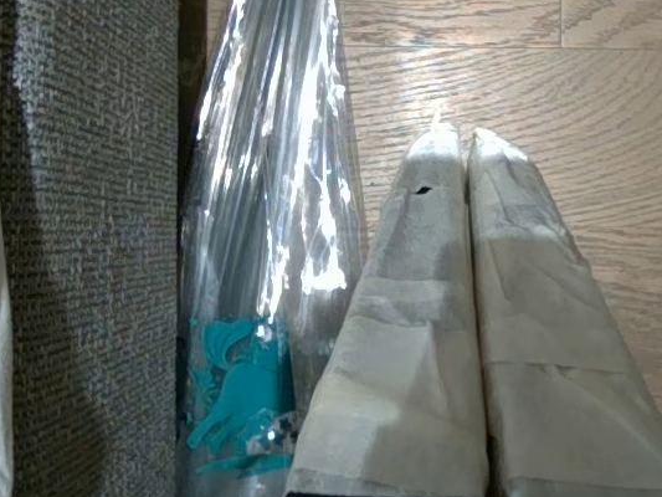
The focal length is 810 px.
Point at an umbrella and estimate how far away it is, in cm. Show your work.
Pixel: (271, 225)
Endpoints: (193, 161), (356, 165)
Span in the image = √((356 − 193)² + (165 − 161)²) = 163 px
Real span ≈ 11.2 cm
Depth = focal length × real span ÷ span in the image = 810 × 11.2 ÷ 163 = 55.7 cm
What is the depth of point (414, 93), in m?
0.594
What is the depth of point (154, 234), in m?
0.425
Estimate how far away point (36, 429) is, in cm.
29.5
